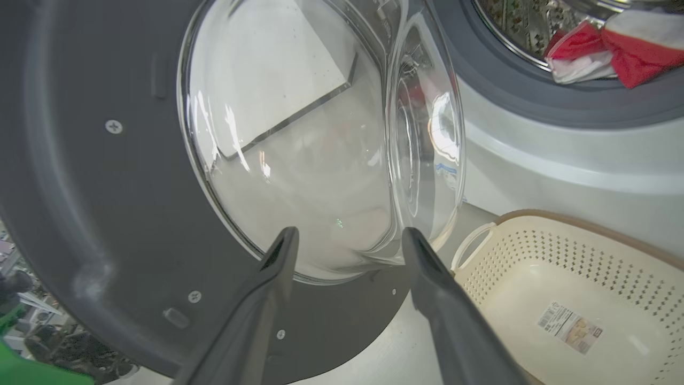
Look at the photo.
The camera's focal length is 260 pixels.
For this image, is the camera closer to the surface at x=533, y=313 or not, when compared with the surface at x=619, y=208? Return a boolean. False
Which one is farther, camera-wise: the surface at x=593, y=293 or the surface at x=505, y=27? The surface at x=593, y=293
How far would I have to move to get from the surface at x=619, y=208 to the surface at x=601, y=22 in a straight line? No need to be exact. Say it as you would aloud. Two hundred thirty-two millimetres
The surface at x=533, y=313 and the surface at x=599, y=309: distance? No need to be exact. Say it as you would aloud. One hundred five millimetres
